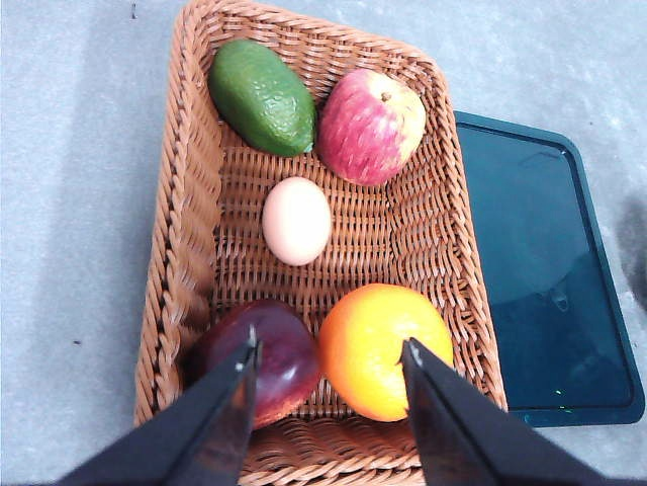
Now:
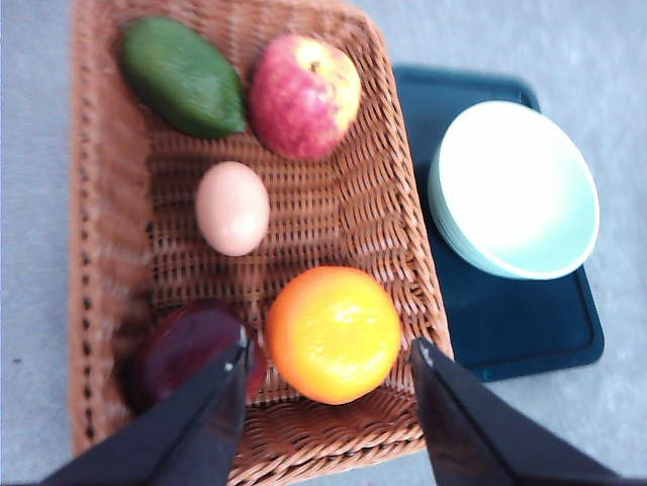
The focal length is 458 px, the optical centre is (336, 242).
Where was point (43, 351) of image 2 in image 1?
[103, 337]
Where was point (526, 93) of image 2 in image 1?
[569, 151]
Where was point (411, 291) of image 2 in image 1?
[463, 318]
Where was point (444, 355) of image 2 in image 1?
on the gripper
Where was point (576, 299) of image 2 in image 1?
[618, 355]
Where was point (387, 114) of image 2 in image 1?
[447, 149]
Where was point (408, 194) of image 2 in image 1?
[464, 224]
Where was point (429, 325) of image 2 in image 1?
[480, 353]
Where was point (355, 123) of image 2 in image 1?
[413, 156]
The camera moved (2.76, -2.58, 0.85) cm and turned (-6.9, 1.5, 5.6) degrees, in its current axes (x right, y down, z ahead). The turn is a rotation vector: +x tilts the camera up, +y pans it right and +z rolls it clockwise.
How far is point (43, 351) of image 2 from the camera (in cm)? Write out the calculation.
Same point in image 1: (103, 337)
Lens distortion: small
Without the rotation = (103, 337) rotated by (6.9, -1.5, -5.6) degrees = (100, 304)
Parallax in x = 100 - 43 = 57 px
Pixels from centre = 100 - 336 = -236 px
Depth = (focal length × move right - pixels from centre × move ahead) / parallax = (458 × 2.76 - (-236) × 0.85) / 57 = (1264.08 - (-200.6)) / 57 = 1464.68 / 57 = 25.7 cm
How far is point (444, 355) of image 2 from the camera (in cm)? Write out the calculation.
Same point in image 1: it moves with the camera, so can't triangulate
Estimated depth ≈ 11.5 cm
